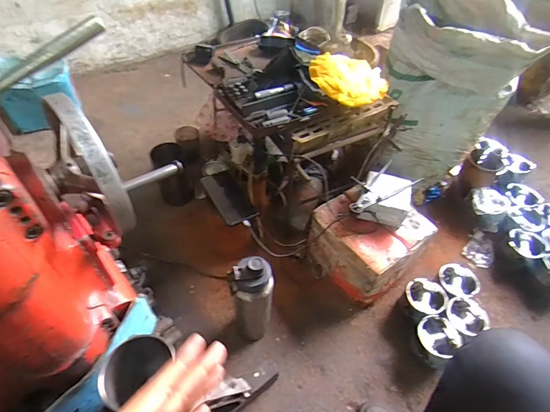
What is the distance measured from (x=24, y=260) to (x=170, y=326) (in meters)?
0.45

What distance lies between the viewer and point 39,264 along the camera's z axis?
303 mm

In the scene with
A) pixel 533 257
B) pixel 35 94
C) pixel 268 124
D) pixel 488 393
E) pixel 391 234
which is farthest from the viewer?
pixel 35 94

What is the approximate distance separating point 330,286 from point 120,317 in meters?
0.54

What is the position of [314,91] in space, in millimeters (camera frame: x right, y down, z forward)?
(91, -257, 775)

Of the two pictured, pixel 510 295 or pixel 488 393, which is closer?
pixel 488 393

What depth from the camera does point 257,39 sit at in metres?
1.01

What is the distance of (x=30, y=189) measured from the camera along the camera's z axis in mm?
322

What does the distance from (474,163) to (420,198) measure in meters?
0.19

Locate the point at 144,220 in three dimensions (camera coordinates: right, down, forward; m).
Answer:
(-0.383, 0.041, 1.035)

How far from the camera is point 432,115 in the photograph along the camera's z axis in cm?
99.9

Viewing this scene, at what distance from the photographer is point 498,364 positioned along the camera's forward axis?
0.39 m

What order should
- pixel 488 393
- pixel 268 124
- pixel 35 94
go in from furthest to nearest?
pixel 35 94, pixel 268 124, pixel 488 393

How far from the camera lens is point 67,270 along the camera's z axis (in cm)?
37.0

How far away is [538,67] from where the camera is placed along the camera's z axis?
1.44m

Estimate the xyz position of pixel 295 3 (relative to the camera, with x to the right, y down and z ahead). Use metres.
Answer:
(0.108, -1.064, 1.801)

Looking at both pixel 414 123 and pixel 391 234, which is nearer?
pixel 391 234

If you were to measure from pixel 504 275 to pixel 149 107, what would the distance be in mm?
1318

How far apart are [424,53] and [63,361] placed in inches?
40.13

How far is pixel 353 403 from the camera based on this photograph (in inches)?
28.62

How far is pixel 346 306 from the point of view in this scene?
33.84 inches

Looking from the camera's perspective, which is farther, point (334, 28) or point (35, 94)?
point (35, 94)

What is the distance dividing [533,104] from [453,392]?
1.53 m
